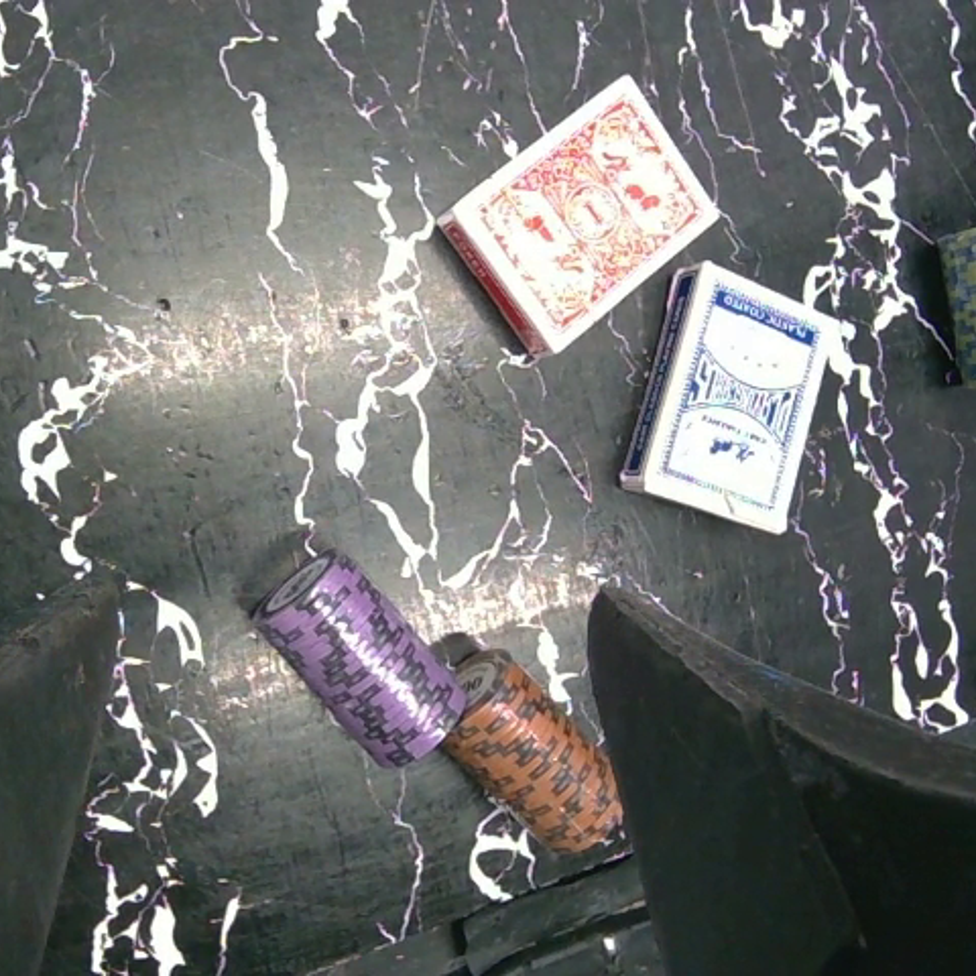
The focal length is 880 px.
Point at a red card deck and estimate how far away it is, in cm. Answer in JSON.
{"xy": [578, 212], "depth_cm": 32.2}
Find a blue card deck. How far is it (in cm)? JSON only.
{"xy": [733, 395], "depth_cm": 34.0}
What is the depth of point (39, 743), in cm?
11.4
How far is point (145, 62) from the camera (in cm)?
30.0
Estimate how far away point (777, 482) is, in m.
0.345
